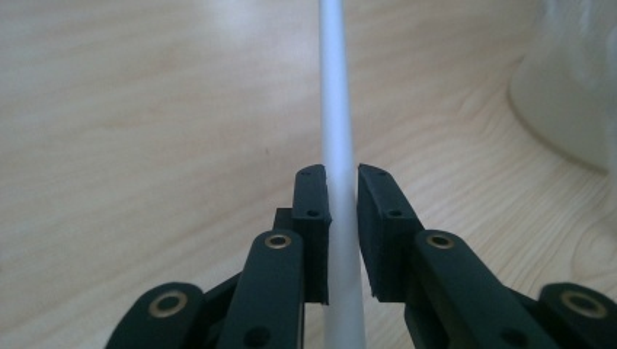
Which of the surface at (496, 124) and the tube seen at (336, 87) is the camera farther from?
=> the surface at (496, 124)
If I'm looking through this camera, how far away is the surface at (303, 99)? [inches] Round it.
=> around 9 in
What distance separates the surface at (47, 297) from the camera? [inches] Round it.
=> around 6 in
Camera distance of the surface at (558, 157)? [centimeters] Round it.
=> around 22 cm
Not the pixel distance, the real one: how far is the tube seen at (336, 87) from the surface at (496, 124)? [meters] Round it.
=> around 0.16 m
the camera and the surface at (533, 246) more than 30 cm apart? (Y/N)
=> N
